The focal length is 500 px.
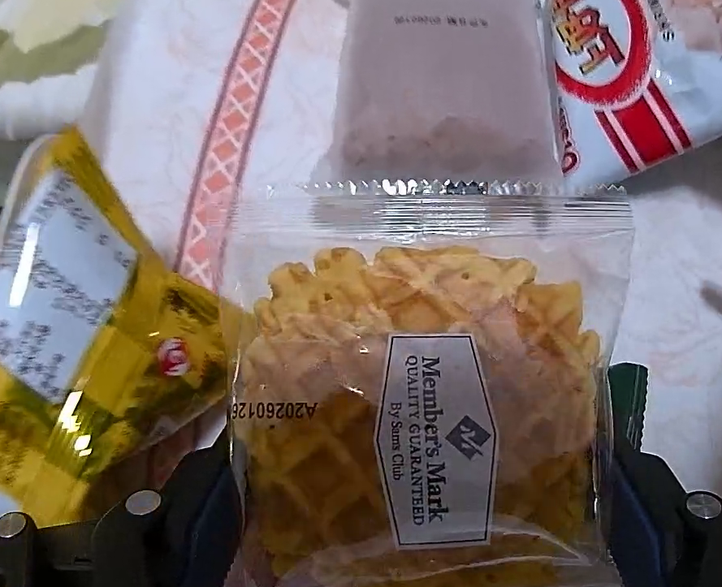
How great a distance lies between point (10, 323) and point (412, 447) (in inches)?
3.49

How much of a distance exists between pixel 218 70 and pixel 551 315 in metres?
0.151

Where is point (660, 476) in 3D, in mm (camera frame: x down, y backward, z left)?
(35, -76, -54)

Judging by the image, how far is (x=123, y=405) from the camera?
0.345 ft

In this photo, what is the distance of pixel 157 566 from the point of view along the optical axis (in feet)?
0.219

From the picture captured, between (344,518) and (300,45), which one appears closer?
(344,518)

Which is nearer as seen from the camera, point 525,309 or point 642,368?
point 525,309

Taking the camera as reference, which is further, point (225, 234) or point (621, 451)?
point (225, 234)

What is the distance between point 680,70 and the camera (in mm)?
117

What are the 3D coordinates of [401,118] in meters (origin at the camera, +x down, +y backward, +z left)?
(-0.050, -0.137, -0.011)

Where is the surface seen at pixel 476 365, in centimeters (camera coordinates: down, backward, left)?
(1.4, -9.5, -2.2)

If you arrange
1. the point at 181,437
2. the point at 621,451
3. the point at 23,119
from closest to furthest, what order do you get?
the point at 621,451 → the point at 181,437 → the point at 23,119

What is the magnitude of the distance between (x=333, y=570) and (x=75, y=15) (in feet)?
1.708

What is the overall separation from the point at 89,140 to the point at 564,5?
7.22 inches

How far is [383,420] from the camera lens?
9.2 centimetres

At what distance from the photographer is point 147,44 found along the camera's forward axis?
0.178 m

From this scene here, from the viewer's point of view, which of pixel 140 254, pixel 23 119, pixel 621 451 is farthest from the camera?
pixel 23 119

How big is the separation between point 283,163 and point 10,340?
10.6cm

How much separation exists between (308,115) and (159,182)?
5.8 centimetres

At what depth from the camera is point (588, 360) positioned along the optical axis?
0.321 feet

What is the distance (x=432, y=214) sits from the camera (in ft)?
0.370

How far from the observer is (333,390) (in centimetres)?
9.5

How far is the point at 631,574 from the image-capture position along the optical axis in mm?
69
